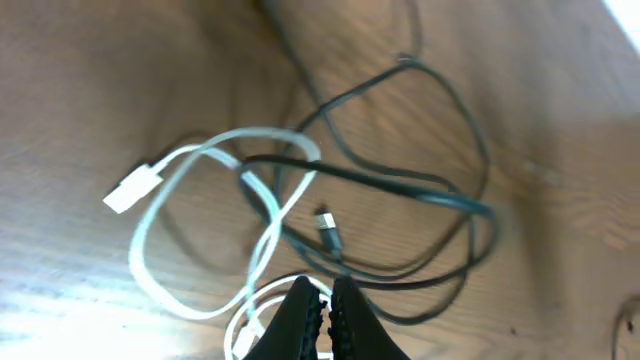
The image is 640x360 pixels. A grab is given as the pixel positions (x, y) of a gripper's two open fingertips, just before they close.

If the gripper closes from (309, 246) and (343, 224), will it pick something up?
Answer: Yes

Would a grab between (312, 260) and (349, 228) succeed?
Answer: Yes

